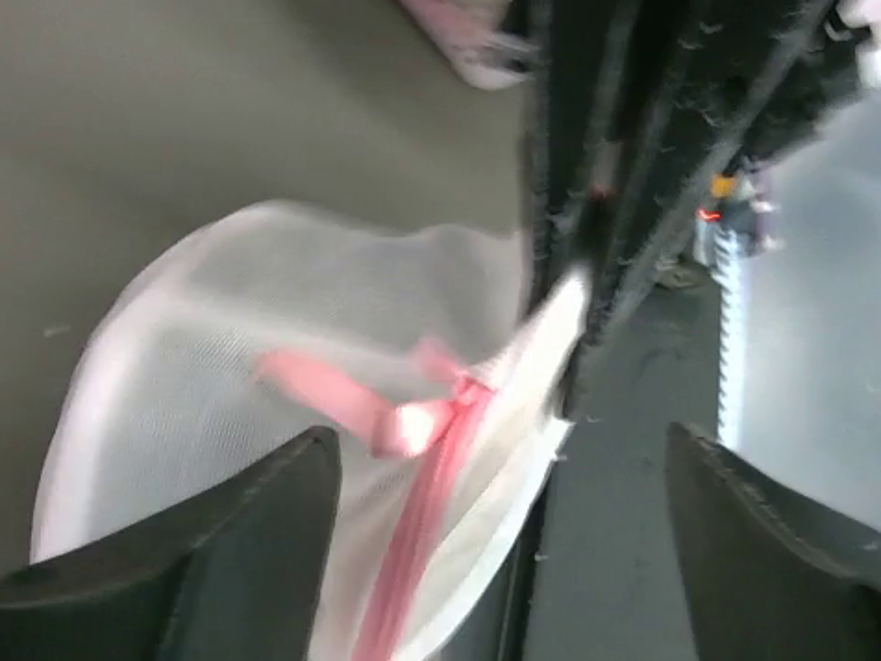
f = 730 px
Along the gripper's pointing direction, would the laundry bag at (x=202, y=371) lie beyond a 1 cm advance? yes
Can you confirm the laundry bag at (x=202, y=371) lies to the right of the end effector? no
